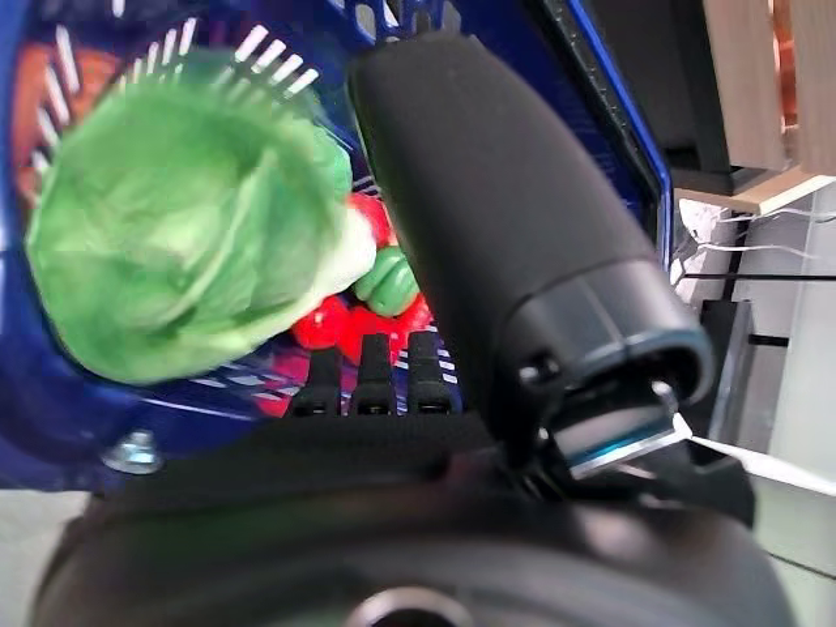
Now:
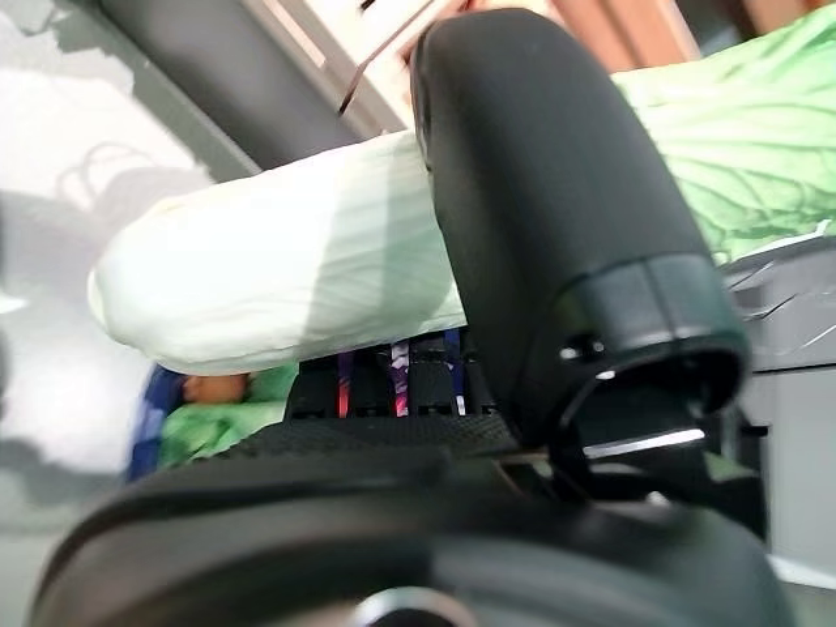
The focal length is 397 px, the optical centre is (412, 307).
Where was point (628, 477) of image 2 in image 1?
on the gripper
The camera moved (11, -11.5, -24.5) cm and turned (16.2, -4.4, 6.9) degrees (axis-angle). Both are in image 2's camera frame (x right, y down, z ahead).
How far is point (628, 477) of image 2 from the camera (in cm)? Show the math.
Match in image 1: it moves with the camera, so can't triangulate
Depth by eye ~ 5.4 cm
